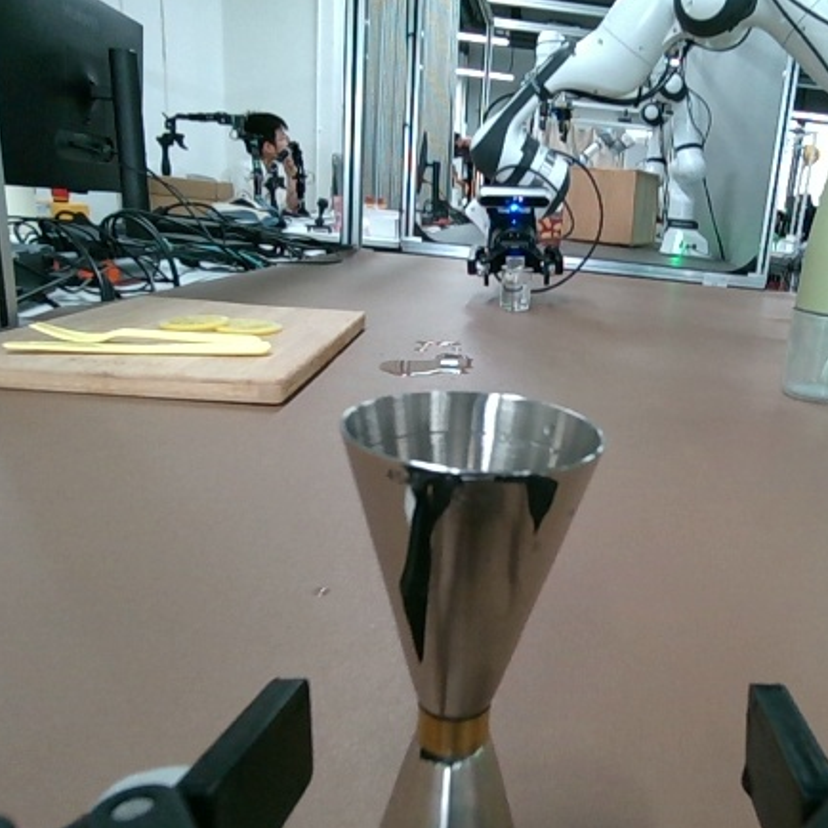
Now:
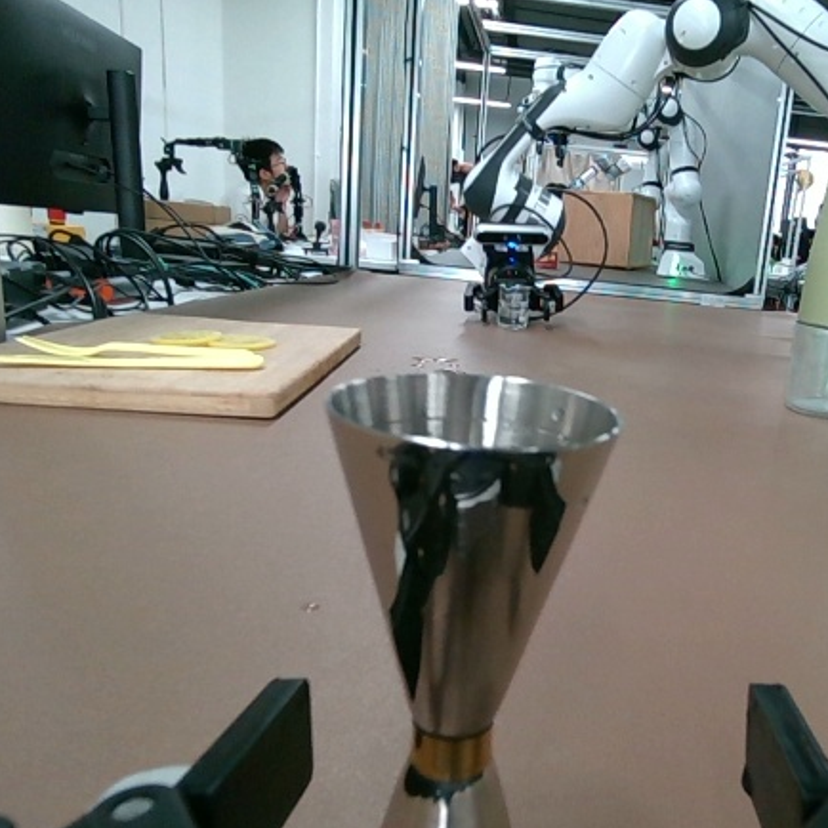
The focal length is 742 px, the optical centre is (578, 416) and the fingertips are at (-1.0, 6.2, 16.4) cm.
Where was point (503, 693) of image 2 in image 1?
[500, 678]
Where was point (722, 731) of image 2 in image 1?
[713, 716]
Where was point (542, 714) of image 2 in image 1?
[538, 695]
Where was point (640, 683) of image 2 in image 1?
[634, 668]
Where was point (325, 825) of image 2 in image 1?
[339, 793]
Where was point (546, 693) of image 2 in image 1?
[542, 675]
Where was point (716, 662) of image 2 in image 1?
[709, 649]
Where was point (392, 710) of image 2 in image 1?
[398, 689]
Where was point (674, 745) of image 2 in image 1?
[666, 727]
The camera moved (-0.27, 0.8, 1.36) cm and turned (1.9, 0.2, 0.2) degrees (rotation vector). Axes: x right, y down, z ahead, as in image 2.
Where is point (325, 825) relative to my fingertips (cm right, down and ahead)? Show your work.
Same point in image 1: (339, 793)
Lens distortion: small
With the camera's turn undone = (339, 793) rotated by (-1.9, -0.2, -0.2) degrees = (333, 826)
Shift in x = 333 - 325 = 8 px, too small to triangulate
Depth ≈ 17.7 cm
Right of the camera ≈ -6.1 cm
Down from the camera ≈ 9.9 cm
Offset = (right, down, depth) - fingertips = (-6.1, 9.9, 17.7) - (-1.0, 6.2, 16.4) = (-5.1, 3.7, 1.3) cm
Between the fingers? no
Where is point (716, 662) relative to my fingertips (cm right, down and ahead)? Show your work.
Same point in image 1: (709, 649)
Lens distortion: small, but the parallax is too slight for a reliable depth
Depth ≈ 26.3 cm
Right of the camera = (x - centre x) * depth / focal length = (716 - 578) * 26.3 / 742 = 4.9 cm
Down from the camera = (y - centre y) * depth / focal length = (662 - 416) * 26.3 / 742 = 8.7 cm
Offset = (right, down, depth) - fingertips = (4.9, 8.7, 26.3) - (-1.0, 6.2, 16.4) = (5.9, 2.5, 9.9) cm
Between the fingers? no
